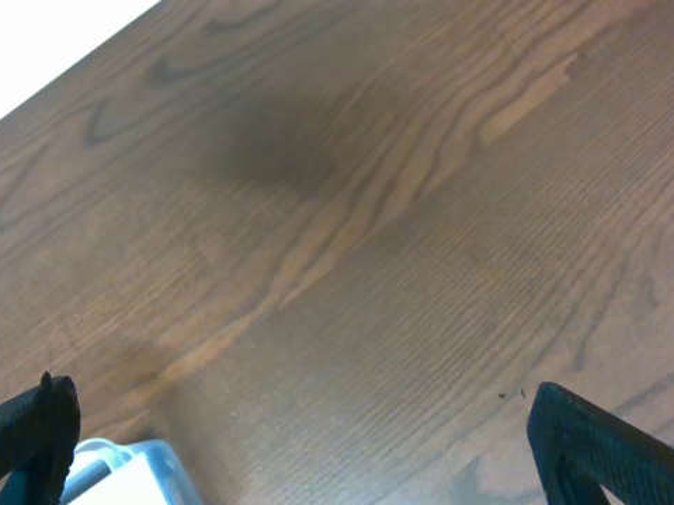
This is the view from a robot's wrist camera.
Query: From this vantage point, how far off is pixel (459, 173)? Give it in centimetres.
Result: The camera is 40 centimetres from pixel (459, 173).
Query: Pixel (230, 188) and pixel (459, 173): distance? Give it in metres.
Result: 0.20 metres
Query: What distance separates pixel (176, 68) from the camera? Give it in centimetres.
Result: That's 45 centimetres.
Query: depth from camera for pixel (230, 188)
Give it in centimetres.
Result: 41 centimetres or so.
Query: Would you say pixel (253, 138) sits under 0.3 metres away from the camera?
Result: no
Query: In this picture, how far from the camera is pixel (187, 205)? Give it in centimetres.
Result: About 41 centimetres from the camera.
